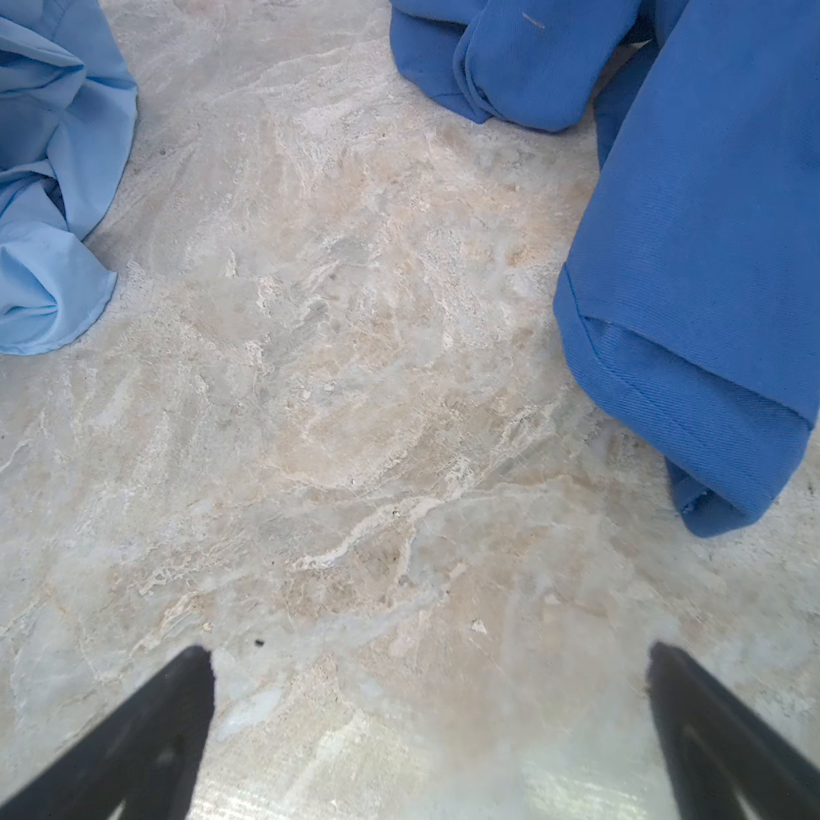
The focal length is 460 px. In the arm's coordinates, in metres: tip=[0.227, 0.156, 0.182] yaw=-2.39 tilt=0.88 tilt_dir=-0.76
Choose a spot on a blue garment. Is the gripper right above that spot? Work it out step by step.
Blue garment: at (742, 220)
Spot straight below the gripper: (459, 639)
Gap right in the image: about 0.147 m
Gap up in the image: about 0.178 m
Image right, in the arm's axes = (cos(yaw), sin(yaw)) = (cos(-2.39), sin(-2.39)) = (-0.731, -0.683)
Image up, in the arm's axes = (-sin(yaw), cos(yaw)) = (0.683, -0.731)
Move = gap right * image right + gap up * image up = 0.147 * (-0.731, -0.683) + 0.178 * (0.683, -0.731) = (0.014, -0.231) m
Target = tip + move = (0.227, 0.156) + (0.014, -0.231) = (0.241, -0.075) m
Length of the move = sqrt(0.014^2 + (-0.231)^2) = 0.231 m
Lined up (within 0.02 m)? 0.231 >= 0.02, so no
